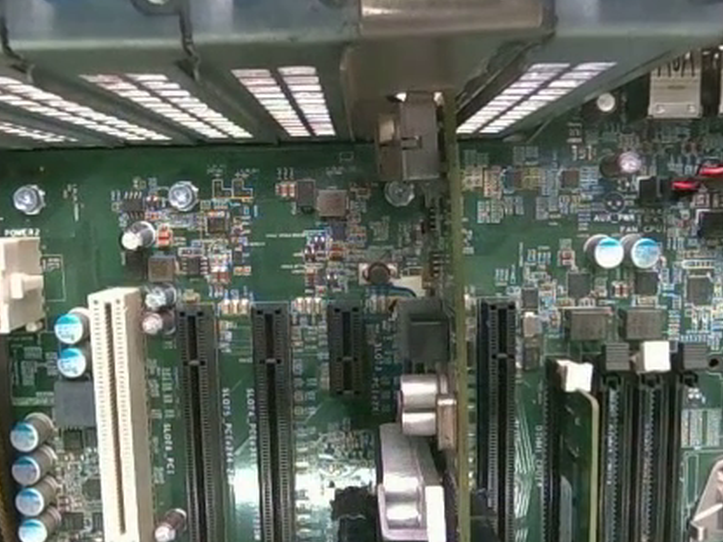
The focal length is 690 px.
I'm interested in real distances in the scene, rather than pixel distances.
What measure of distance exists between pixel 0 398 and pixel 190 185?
7.8cm

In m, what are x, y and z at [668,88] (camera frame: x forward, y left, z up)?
(0.170, -0.076, 0.046)

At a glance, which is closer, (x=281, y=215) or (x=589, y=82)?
(x=589, y=82)

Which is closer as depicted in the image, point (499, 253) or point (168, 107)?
point (168, 107)

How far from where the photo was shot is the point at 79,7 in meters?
0.077

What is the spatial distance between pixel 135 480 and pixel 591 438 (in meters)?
0.120

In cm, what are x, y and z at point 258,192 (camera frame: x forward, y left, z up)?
(18.8, 2.8, 2.1)

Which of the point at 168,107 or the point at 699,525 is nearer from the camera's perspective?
the point at 168,107

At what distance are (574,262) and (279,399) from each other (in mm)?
90

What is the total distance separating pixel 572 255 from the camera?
7.43 inches

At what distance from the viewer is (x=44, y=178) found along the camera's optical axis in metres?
0.188

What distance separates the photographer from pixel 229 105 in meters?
0.123

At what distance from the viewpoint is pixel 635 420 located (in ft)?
0.624

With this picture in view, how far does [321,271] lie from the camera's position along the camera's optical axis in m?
0.189

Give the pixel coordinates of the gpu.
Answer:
(431, 438)

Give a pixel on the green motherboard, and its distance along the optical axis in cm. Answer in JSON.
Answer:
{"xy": [255, 234], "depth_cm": 18.9}

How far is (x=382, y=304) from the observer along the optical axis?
0.623 feet

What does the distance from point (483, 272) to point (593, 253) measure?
0.097 feet

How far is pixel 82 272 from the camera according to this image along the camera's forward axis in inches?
7.45
